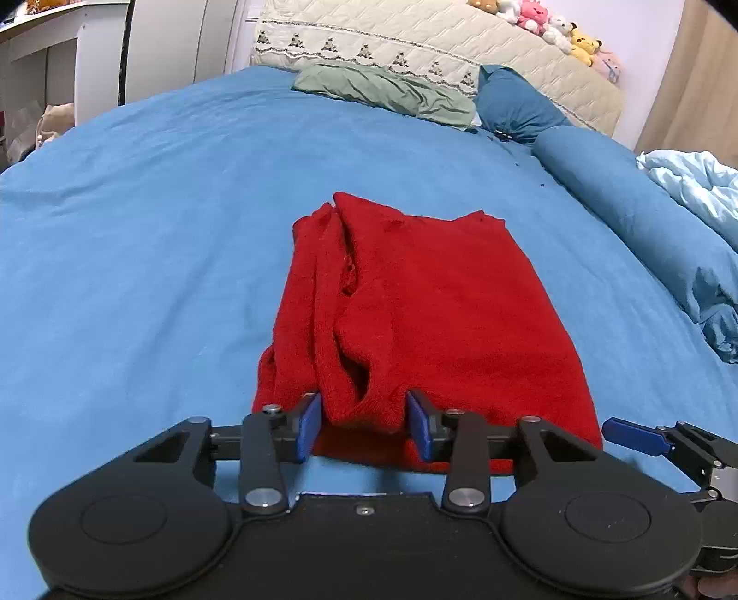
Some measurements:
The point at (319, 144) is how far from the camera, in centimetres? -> Close to 53.4 centimetres.
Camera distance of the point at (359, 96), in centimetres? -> Maybe 96.5 centimetres.
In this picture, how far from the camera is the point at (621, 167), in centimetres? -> I'd estimate 65.6 centimetres.
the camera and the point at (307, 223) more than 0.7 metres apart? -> No.
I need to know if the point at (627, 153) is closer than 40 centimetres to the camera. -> No.
